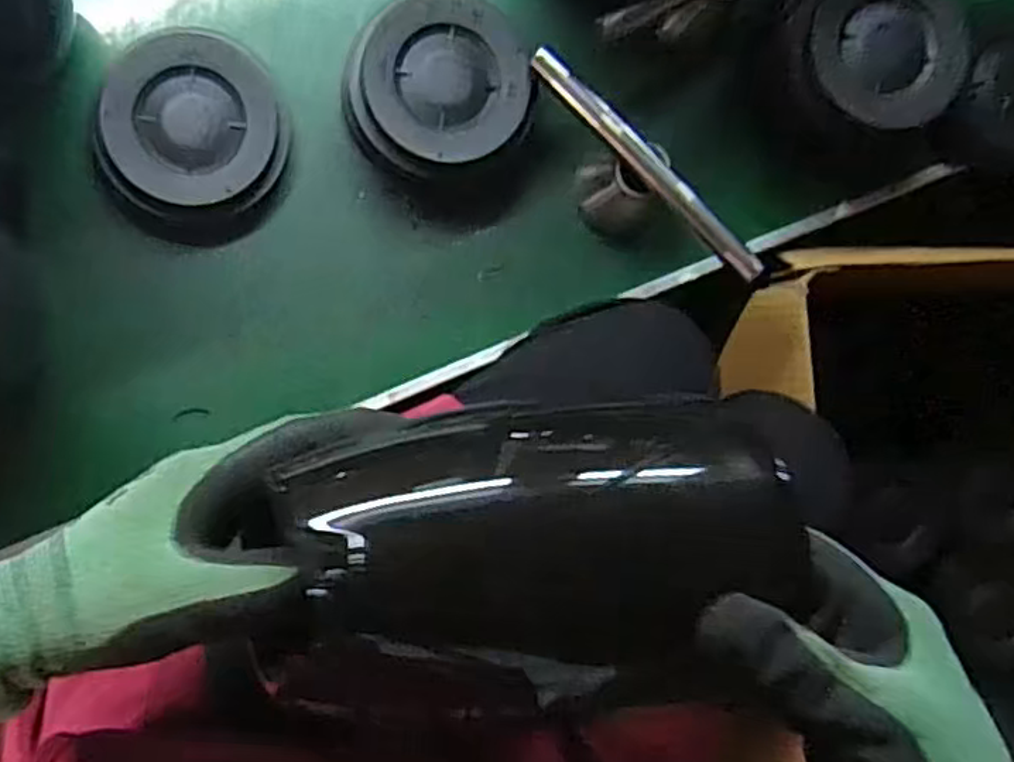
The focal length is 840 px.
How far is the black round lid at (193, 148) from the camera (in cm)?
54.8
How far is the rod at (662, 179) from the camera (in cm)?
54.6
